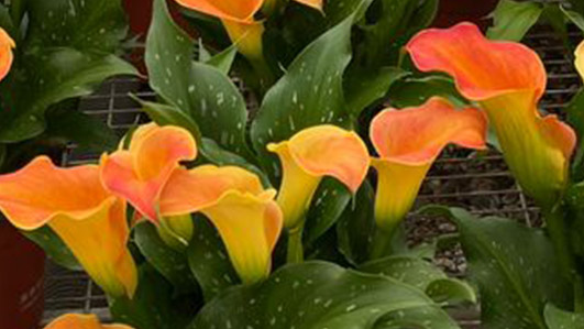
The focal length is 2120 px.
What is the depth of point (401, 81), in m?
1.515
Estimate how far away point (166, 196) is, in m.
1.119
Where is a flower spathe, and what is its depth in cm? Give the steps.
Pixel: (504, 101)
Edge pixels: (447, 29), (565, 185)
Span in pixels = sqrt((565 - 447)^2 + (185 - 29)^2) = 196 px
True span ≈ 11.3 cm
Depth = focal length * true span / span in pixels = 2120 * 11.3 / 196 = 122.2 cm
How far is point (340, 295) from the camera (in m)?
1.190
